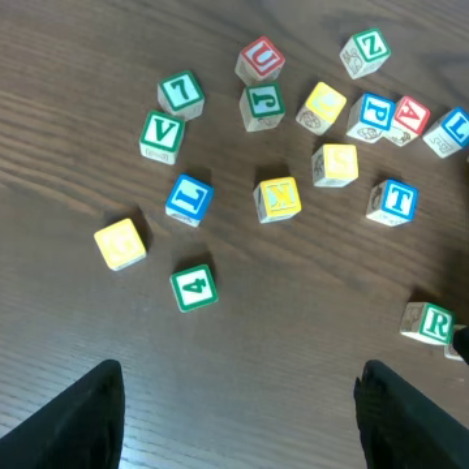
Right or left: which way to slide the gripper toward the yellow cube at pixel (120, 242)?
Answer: Left.
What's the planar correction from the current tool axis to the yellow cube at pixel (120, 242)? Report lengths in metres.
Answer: Left: 0.089m and down: 0.076m.
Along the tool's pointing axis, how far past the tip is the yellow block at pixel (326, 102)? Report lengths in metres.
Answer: 0.315m.
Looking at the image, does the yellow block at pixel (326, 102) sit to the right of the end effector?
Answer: Yes.
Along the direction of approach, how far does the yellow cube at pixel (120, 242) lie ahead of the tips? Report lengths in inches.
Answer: 8.5in.
